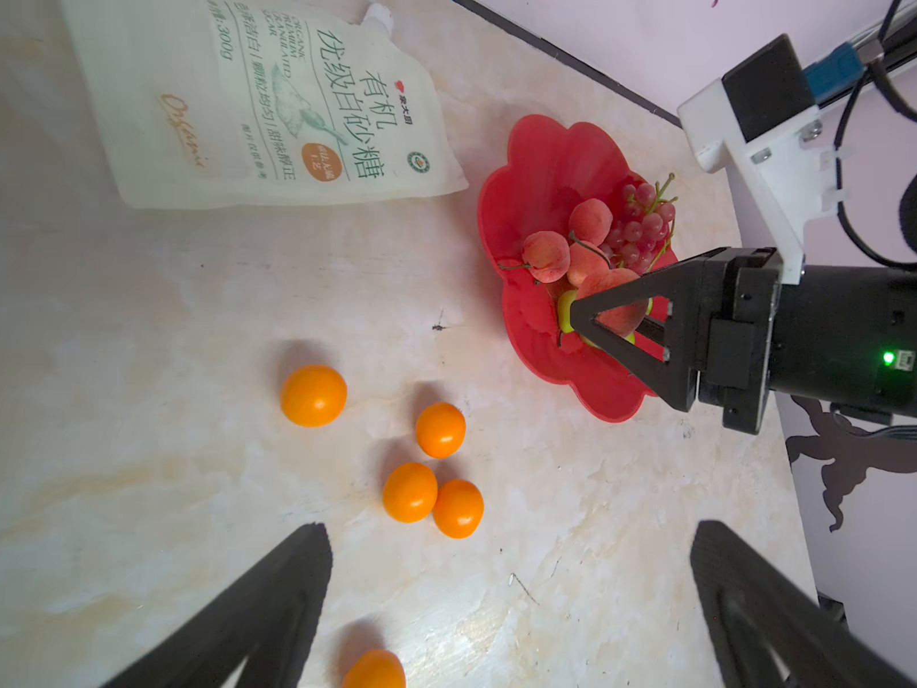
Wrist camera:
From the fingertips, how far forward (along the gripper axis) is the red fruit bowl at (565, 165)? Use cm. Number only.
32.8
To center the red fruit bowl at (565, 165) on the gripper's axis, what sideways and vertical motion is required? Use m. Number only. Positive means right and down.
[0.059, -0.052]
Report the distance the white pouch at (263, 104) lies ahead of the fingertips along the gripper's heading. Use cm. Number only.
20.6
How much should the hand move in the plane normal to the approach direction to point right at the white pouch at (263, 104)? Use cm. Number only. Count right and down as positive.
[-14.6, -9.6]
